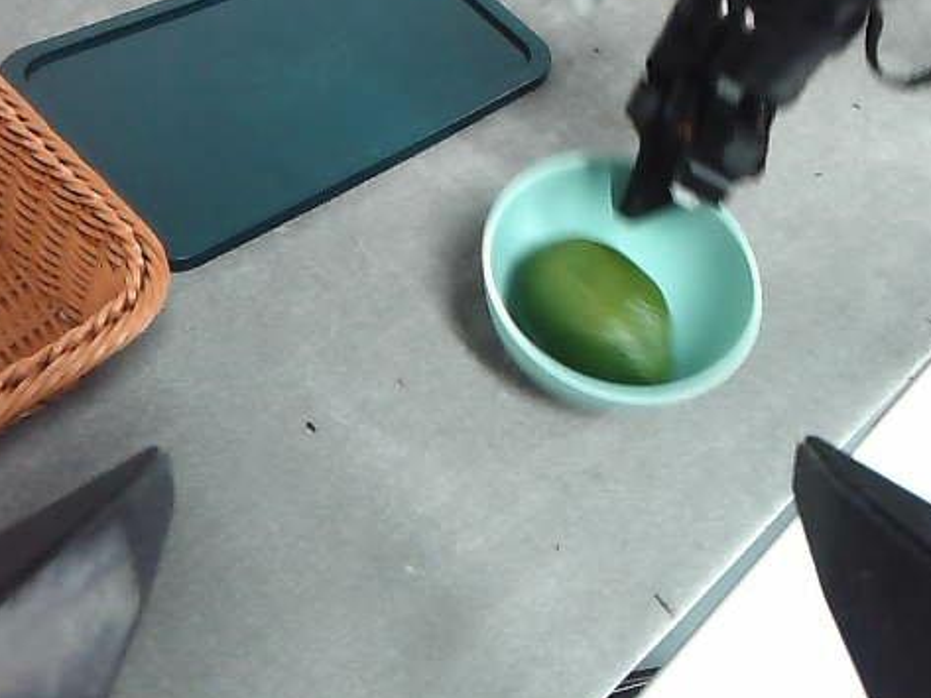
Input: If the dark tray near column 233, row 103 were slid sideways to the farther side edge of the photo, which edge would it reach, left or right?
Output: right
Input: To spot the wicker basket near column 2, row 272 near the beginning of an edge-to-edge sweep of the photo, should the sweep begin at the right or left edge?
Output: left
